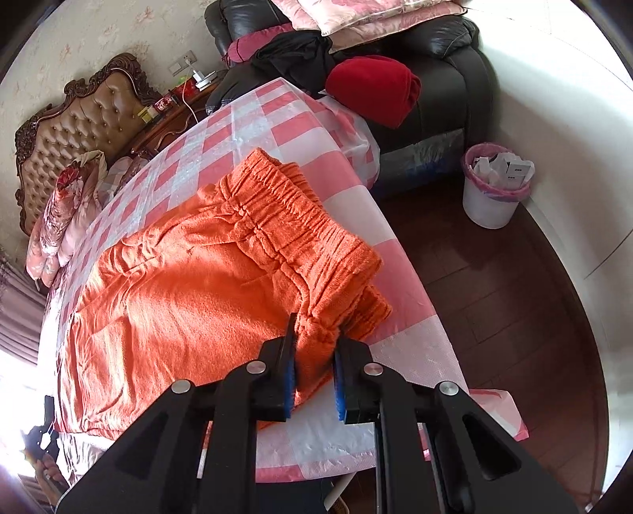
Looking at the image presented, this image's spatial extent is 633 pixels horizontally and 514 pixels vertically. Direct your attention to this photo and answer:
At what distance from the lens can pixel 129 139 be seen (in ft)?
3.445

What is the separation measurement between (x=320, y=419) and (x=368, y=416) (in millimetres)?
67

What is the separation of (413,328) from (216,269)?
131 millimetres

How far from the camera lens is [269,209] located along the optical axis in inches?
5.85

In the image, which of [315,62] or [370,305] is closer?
[370,305]

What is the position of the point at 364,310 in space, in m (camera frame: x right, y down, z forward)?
(0.024, 0.025, 0.124)

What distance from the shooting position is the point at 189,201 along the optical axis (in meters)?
0.185

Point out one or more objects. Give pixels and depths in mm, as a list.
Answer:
- checked tablecloth (399, 347): 120 mm
- orange pants (205, 285): 154 mm
- white bin (491, 191): 539 mm

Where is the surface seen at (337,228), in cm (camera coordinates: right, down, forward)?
(1.0, -1.8, 12.5)

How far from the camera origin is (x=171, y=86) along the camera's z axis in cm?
97.1

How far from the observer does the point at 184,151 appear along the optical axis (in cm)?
36.6

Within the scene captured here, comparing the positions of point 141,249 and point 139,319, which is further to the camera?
point 141,249

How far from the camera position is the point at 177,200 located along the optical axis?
0.913 ft

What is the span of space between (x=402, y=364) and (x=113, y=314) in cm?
30.2

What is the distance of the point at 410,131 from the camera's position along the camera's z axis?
23.10 inches

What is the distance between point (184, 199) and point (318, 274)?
249 millimetres

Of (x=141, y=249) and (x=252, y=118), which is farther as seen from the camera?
(x=252, y=118)

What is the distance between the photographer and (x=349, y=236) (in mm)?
116
